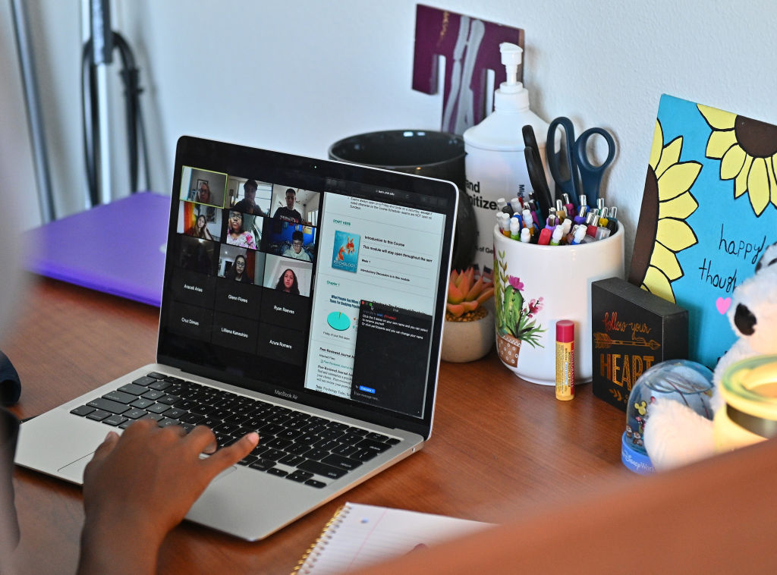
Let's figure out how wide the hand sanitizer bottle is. 0.070 m
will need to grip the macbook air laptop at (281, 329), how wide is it 0.303 m
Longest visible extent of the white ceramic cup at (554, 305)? 0.144 m
